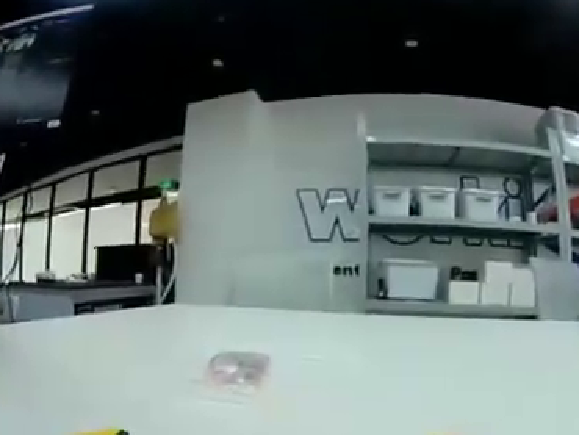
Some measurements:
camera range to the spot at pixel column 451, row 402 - 0.3 m
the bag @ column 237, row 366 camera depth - 0.3 m
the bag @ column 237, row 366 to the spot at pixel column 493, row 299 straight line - 3.2 m
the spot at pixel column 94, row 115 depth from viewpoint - 4.3 m
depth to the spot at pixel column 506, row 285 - 2.7 m
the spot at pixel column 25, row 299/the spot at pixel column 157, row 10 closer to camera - The spot at pixel column 25, row 299
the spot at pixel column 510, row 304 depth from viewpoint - 2.7 m
